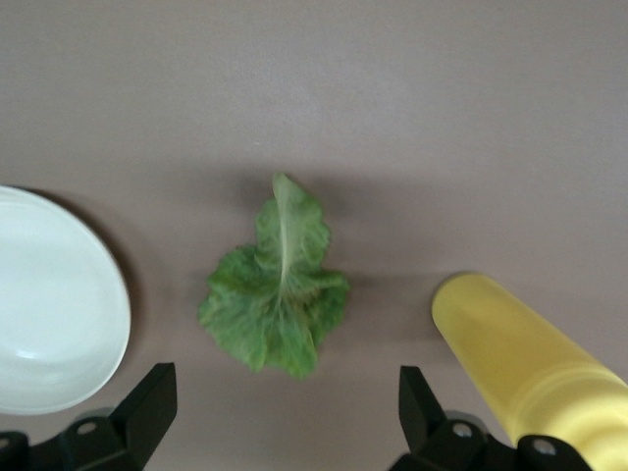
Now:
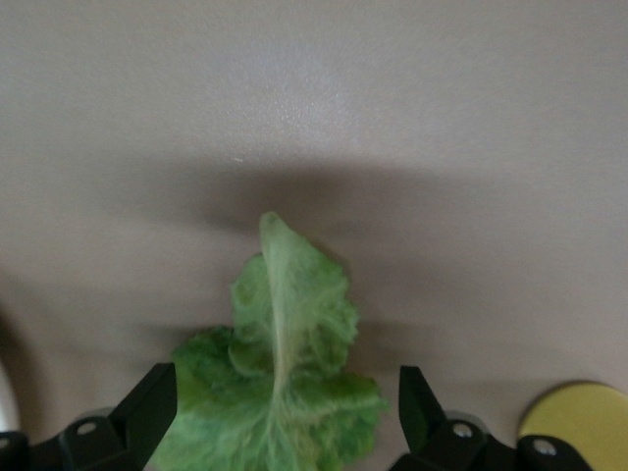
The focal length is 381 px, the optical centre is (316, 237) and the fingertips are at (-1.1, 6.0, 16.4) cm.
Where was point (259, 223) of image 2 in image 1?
[272, 177]
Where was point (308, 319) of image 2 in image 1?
[300, 232]
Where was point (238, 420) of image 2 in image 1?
[261, 295]
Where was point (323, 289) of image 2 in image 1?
[308, 215]
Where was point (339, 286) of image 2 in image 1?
[317, 213]
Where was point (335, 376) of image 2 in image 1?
[316, 268]
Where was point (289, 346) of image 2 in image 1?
[289, 248]
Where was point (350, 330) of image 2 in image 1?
[325, 240]
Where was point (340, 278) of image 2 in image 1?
[318, 208]
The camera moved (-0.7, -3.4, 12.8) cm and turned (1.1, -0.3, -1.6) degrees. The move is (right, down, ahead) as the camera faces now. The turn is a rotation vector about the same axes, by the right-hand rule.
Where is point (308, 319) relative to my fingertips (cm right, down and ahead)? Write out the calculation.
Match in image 1: (300, 232)
Lens distortion: small
Without the rotation = (300, 232) rotated by (-1.1, 0.3, 1.6) degrees = (302, 239)
Parallax in y = 239 - 319 = -80 px
Pixels from centre = 239 - 237 = 2 px
Depth = (focal length * move down - pixels from centre * move ahead) / parallax = (381 * (-3.4) - 2 * 12.8) / (-80) = (-1295.4 - 25.6) / (-80) = -1321 / (-80) = 16.5 cm
Right of the camera = (x - centre x) * depth / focal length = (308 - 316) * 16.5 / 381 = -0.3 cm
Down from the camera = (y - centre y) * depth / focal length = (319 - 237) * 16.5 / 381 = 3.6 cm
Offset = (right, down, depth) - fingertips = (-0.3, 3.6, 16.5) - (-1.1, 6.0, 16.4) = (0.8, -2.4, 0.1) cm
Would closing now pinch that exact spot? no
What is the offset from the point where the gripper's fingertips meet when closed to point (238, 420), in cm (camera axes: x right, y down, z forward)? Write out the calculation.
Match in image 1: (261, 295)
Lens distortion: small
Without the rotation = (261, 295) rotated by (-1.1, 0.3, 1.6) degrees = (261, 301)
Parallax in y = 301 - 420 = -119 px
Pixels from centre = 301 - 237 = 64 px
Depth = (focal length * move down - pixels from centre * move ahead) / parallax = (381 * (-3.4) - 64 * 12.8) / (-119) = (-1295.4 - 819.2) / (-119) = -2114.6 / (-119) = 17.8 cm
Right of the camera = (x - centre x) * depth / focal length = (238 - 316) * 17.8 / 381 = -3.6 cm
Down from the camera = (y - centre y) * depth / focal length = (420 - 237) * 17.8 / 381 = 8.5 cm
Offset = (right, down, depth) - fingertips = (-3.6, 8.5, 17.8) - (-1.1, 6.0, 16.4) = (-2.5, 2.5, 1.4) cm
Would closing now pinch that exact spot? no
